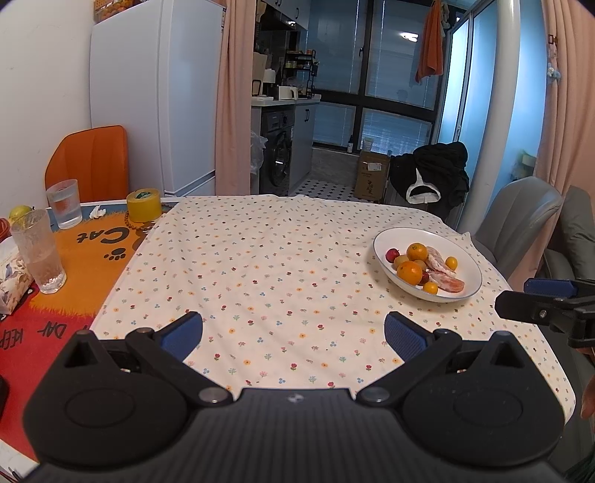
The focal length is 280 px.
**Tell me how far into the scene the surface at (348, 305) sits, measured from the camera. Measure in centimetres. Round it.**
38cm.

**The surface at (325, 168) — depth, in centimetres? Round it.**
293cm.

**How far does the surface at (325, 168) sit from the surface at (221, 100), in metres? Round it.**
1.93m.

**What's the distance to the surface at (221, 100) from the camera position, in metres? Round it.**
1.12m.

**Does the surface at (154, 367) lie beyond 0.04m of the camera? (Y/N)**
Y.

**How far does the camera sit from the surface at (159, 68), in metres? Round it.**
0.77m.

